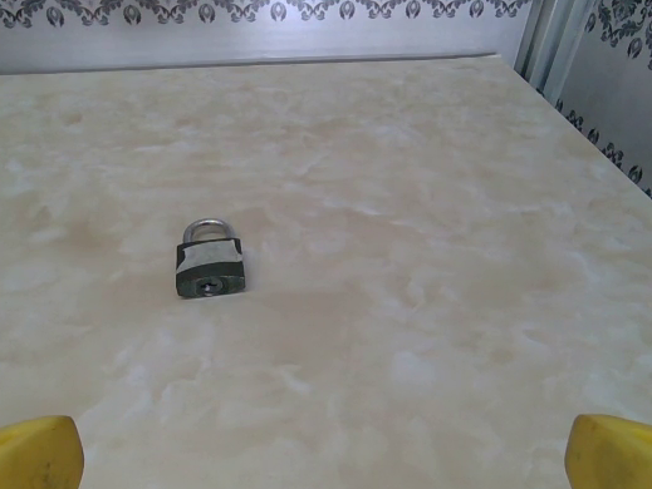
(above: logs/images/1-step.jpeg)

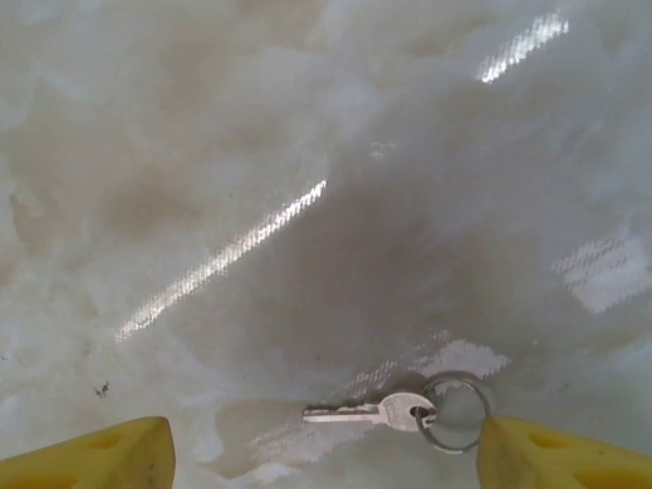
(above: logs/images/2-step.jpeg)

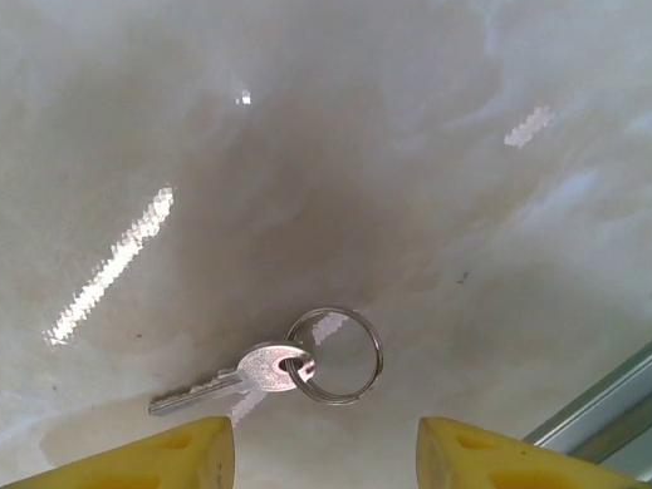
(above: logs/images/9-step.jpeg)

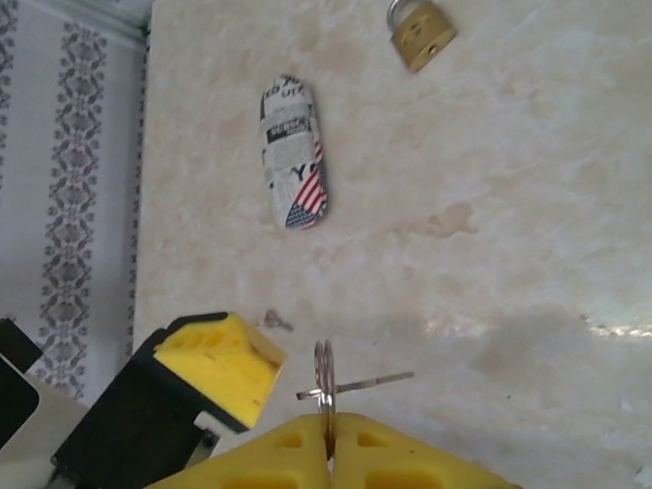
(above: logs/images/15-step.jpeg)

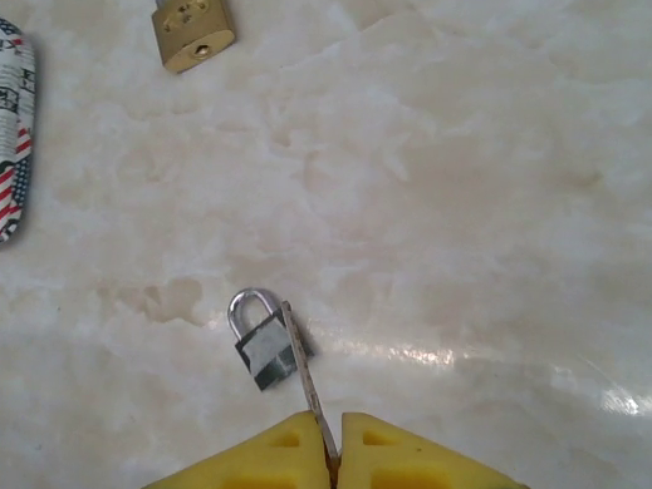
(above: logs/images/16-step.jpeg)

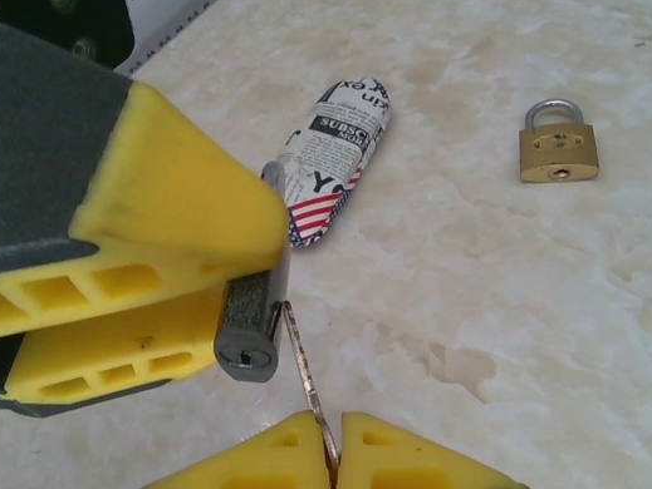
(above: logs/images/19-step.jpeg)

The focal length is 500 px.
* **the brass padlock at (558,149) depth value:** 331 millimetres
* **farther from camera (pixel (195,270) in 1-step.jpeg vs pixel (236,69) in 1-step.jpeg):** pixel (236,69) in 1-step.jpeg
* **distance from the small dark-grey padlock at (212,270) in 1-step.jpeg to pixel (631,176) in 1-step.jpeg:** 351 millimetres
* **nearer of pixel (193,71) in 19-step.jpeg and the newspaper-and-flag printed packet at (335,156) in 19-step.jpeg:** the newspaper-and-flag printed packet at (335,156) in 19-step.jpeg
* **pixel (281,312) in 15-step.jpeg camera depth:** 524 millimetres
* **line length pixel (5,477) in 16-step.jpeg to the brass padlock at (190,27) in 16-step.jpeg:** 298 millimetres
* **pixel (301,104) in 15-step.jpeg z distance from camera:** 502 millimetres
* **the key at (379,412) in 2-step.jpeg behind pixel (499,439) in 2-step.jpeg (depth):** 60 millimetres
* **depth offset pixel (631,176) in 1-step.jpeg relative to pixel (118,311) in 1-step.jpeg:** 174 millimetres
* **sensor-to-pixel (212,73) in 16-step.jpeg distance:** 301 millimetres
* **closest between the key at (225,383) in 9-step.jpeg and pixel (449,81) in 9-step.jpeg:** pixel (449,81) in 9-step.jpeg
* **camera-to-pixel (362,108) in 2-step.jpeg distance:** 127 millimetres
